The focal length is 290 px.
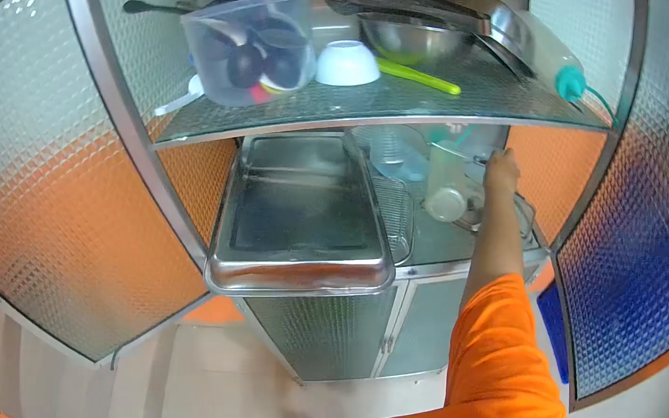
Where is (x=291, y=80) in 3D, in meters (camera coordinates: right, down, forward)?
(-0.050, -0.157, 0.323)

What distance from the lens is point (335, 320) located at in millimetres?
1057

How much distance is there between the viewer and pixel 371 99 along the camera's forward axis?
315 millimetres

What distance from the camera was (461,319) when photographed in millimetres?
305

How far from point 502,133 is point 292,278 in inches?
25.62

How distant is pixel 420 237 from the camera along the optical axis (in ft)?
1.819

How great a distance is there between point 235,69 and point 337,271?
0.964 feet

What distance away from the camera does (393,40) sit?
360 mm

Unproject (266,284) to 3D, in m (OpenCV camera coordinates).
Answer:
(-0.094, 0.105, 0.383)

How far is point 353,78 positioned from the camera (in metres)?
0.355

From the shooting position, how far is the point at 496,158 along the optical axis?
1.588ft

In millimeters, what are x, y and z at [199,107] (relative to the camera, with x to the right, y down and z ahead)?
(-186, -143, 352)

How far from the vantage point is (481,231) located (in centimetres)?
40.8

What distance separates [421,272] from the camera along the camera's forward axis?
49.9 centimetres

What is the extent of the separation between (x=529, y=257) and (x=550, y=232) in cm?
28.2
